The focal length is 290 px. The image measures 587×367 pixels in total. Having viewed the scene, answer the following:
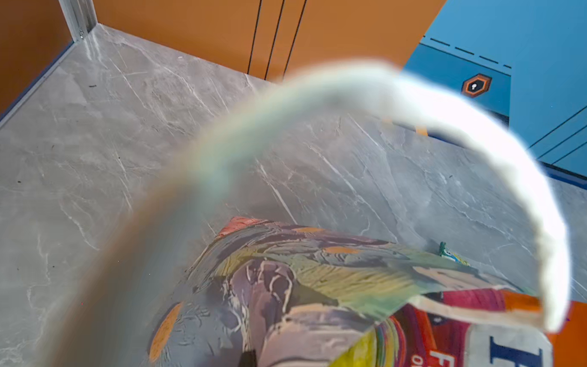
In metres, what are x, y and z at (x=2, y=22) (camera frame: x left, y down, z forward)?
(0.435, -0.226, 0.397)

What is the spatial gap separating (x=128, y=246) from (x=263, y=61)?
419mm

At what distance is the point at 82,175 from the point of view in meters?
0.379

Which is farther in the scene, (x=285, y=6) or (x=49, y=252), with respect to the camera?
(x=285, y=6)

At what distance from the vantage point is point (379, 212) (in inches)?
19.70

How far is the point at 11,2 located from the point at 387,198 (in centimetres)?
66.2

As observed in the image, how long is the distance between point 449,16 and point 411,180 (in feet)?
0.825

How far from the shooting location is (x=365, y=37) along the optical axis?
1.763 ft

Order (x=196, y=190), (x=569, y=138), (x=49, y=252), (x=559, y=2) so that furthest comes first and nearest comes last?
(x=569, y=138) → (x=559, y=2) → (x=196, y=190) → (x=49, y=252)

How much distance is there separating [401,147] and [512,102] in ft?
0.718

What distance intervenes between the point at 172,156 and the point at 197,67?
8.24 inches

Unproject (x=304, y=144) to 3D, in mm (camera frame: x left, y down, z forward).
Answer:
(-16, -64, 535)

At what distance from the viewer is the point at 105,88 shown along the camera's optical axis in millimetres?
468

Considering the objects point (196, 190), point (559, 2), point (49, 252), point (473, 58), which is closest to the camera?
point (49, 252)

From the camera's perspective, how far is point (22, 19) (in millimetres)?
428

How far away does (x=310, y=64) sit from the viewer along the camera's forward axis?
1.922 ft

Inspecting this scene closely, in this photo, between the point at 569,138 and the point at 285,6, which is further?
the point at 569,138

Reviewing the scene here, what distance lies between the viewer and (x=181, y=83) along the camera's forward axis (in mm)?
527

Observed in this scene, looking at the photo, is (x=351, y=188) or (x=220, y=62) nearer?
(x=351, y=188)

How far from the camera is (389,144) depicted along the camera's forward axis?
599mm

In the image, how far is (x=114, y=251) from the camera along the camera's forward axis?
33.9 cm

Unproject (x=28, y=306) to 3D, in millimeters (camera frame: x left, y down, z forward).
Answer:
(295, 129, 281)

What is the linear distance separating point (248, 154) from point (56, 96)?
0.320 m
